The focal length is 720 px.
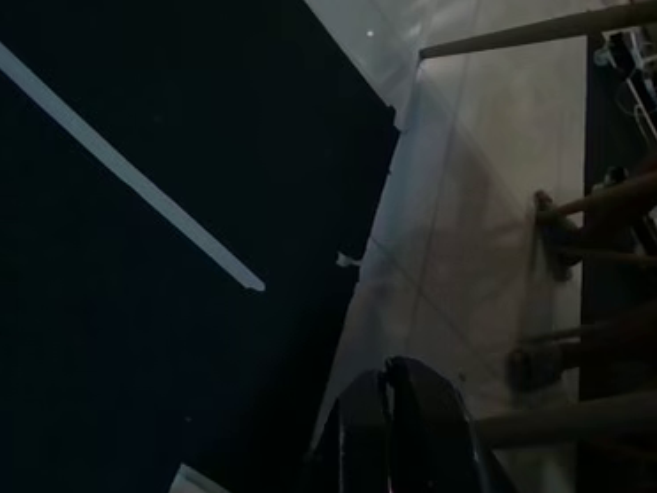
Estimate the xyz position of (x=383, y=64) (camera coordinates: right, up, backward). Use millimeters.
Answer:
(113, 383, -1493)

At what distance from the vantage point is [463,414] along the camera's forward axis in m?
0.097

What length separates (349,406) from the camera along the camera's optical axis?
0.311ft

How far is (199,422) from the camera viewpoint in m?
0.884

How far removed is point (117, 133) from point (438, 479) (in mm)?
884

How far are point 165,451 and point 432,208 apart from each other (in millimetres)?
855

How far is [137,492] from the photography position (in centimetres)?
79.2

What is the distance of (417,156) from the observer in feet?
4.951

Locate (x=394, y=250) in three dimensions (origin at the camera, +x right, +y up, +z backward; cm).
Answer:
(12.2, -0.8, -134.6)

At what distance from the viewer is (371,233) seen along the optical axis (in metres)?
1.303

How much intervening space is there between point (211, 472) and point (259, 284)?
279 mm

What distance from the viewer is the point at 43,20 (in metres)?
0.849

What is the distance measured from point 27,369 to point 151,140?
0.351 meters

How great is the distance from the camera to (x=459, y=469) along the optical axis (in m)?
0.080

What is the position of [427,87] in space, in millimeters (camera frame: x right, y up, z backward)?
(225, 364, -1625)

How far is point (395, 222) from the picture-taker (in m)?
1.377
